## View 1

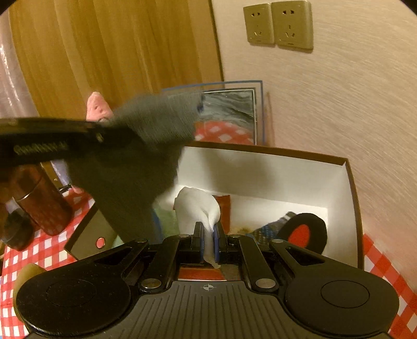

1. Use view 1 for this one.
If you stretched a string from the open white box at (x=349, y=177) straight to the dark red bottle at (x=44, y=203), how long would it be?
576 millimetres.
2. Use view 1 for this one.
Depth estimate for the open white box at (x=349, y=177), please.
211 millimetres.
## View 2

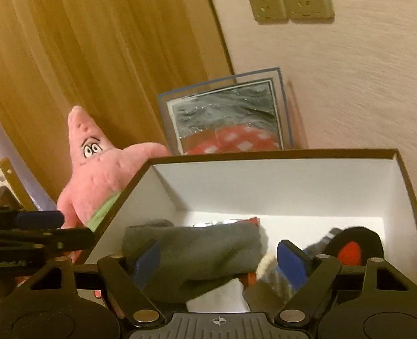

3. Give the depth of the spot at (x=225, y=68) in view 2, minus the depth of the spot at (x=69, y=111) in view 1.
169 millimetres.
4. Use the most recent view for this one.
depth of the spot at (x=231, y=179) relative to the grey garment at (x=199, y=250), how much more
55 millimetres.
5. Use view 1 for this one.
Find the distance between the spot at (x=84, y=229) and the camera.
233 millimetres.
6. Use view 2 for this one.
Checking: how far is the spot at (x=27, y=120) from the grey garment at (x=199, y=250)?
421 millimetres.
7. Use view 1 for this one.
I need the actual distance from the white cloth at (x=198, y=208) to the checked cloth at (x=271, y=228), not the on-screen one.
152 millimetres.
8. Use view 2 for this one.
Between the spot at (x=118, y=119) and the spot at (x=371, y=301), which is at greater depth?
The spot at (x=118, y=119).
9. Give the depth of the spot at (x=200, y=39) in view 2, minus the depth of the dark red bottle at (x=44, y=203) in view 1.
161 millimetres.
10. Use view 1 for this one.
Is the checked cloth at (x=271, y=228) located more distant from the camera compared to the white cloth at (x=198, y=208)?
Yes.
